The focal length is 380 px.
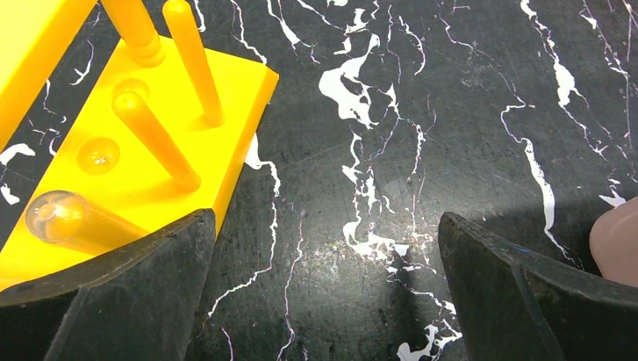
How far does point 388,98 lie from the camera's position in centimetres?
19.9

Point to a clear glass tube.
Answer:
(58, 216)

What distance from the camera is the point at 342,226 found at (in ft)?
0.58

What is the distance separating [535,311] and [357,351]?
0.315 ft

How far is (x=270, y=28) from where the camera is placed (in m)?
0.21

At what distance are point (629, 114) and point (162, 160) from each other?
241mm

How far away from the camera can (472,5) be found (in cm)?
22.2

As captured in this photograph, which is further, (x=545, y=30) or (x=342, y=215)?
(x=545, y=30)

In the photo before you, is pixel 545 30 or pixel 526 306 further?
pixel 545 30

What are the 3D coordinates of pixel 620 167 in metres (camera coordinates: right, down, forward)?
(0.159, -0.007, 0.193)

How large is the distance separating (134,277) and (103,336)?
1.5 centimetres

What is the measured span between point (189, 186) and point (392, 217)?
0.09m

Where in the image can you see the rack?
(168, 127)

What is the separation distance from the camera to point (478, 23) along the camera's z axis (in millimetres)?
218

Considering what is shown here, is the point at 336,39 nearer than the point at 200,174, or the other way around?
the point at 200,174

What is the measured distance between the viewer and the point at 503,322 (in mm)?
95

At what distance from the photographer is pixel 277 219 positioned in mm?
176

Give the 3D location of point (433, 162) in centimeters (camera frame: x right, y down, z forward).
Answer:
(5.7, -0.9, 18.9)

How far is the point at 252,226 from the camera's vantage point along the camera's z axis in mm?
174
